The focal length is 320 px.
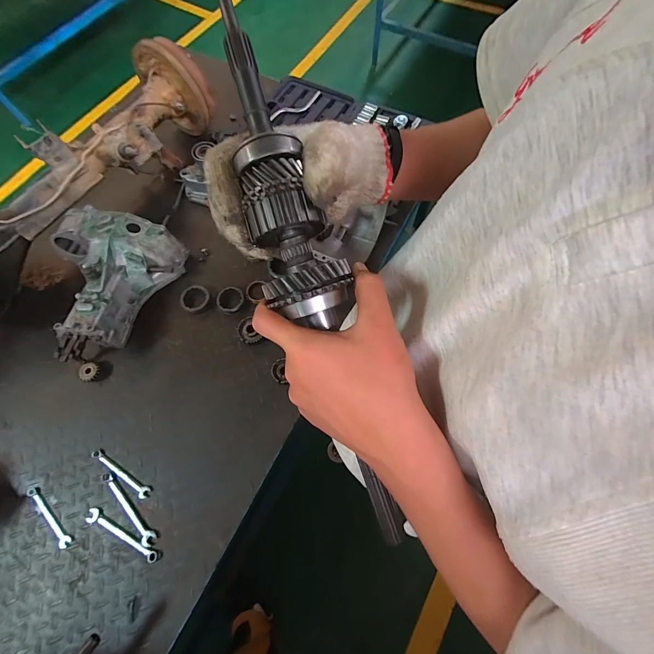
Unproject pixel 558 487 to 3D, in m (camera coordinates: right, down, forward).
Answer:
(0.111, 0.077, 0.153)

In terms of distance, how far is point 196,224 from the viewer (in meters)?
0.884

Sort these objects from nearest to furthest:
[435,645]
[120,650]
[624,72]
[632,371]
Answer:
[632,371] < [624,72] < [120,650] < [435,645]

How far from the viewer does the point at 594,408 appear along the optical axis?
140mm

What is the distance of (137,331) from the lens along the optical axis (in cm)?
78.2

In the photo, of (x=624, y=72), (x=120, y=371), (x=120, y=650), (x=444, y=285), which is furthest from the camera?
(x=120, y=371)

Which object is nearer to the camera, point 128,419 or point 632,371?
point 632,371

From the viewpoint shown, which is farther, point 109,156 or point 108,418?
point 109,156

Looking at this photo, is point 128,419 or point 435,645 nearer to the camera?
point 128,419

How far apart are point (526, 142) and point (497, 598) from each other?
11.32 inches

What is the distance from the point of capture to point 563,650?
17.1 cm

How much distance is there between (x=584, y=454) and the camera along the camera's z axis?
5.69 inches

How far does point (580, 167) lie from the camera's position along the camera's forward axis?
15.2cm

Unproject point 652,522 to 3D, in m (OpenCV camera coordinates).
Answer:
(0.127, 0.077, 0.125)

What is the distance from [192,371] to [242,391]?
12.3cm

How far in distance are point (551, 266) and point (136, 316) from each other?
0.828 metres

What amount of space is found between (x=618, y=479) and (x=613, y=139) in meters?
0.147

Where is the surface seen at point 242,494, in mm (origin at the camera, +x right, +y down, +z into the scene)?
(-169, 335, 639)

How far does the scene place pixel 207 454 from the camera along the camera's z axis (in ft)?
2.199

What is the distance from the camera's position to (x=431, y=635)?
46.05 inches

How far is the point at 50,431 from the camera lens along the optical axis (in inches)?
27.14

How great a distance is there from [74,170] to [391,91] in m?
1.971

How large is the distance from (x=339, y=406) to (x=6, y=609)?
854 mm
